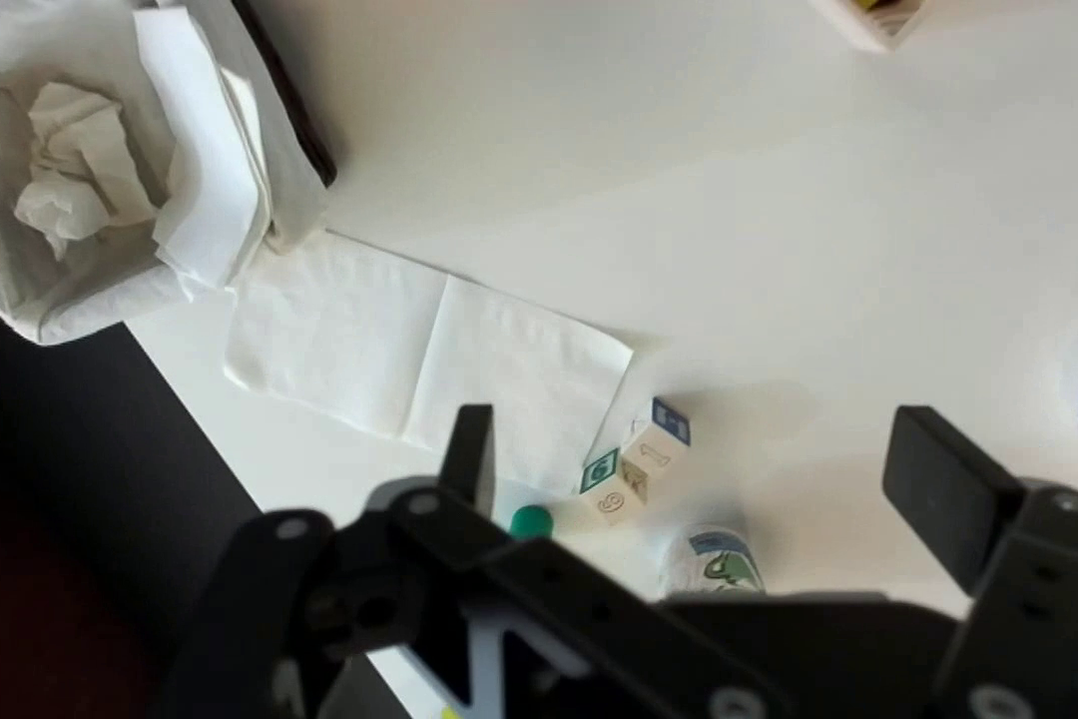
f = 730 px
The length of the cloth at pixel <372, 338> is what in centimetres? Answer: 24.2
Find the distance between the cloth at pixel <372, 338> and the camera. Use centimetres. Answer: 45.9
